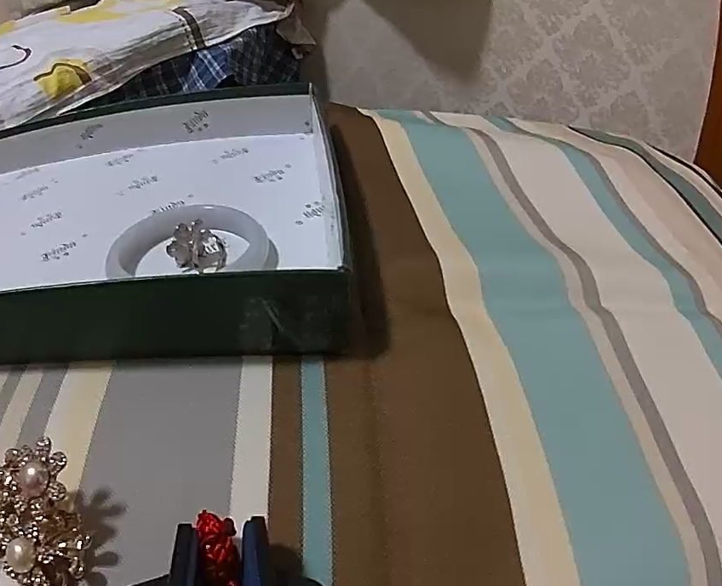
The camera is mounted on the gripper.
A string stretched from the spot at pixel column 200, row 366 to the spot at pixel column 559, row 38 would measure 74.1 cm.
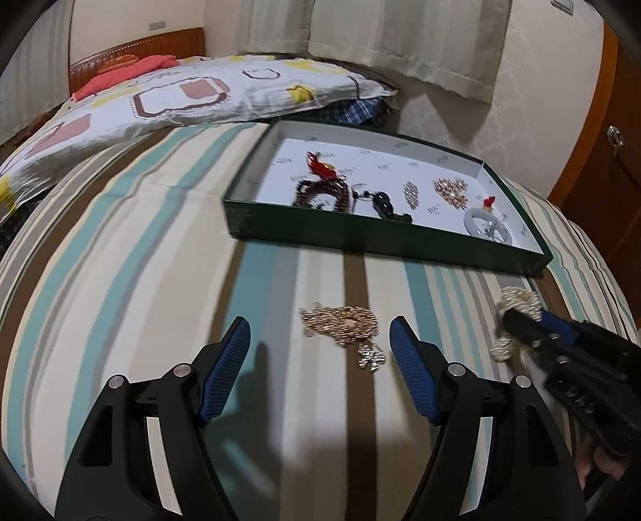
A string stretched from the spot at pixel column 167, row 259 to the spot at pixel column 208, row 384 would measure 13.1 cm.
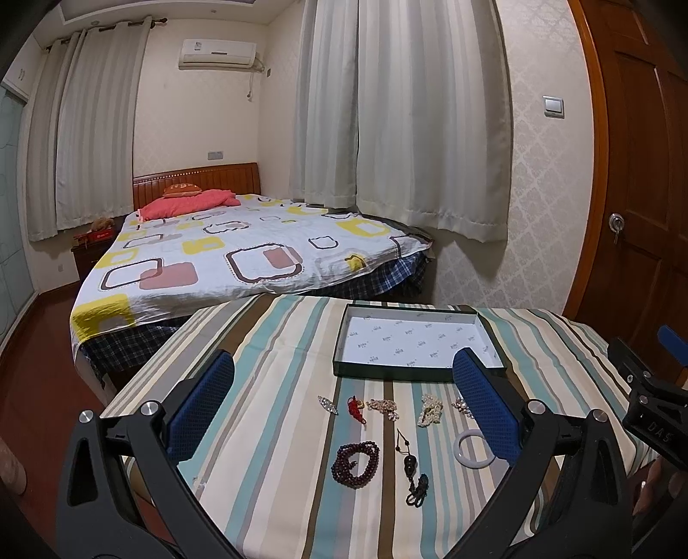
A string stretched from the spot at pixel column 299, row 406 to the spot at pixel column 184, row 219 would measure 175.1 cm.
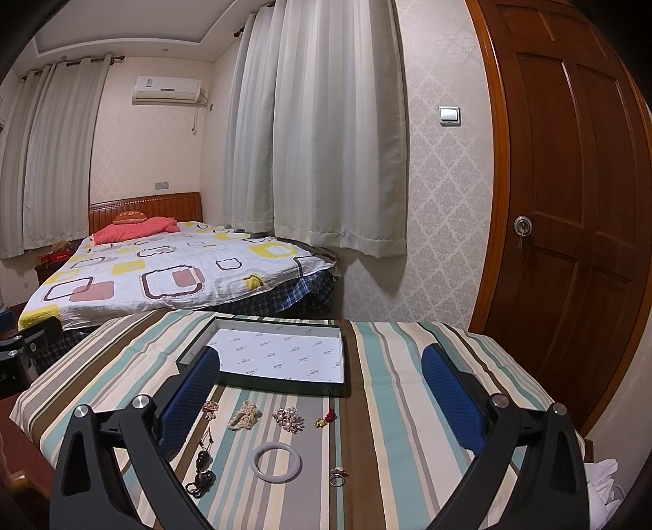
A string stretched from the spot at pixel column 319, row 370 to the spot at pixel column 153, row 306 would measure 62.4 cm.
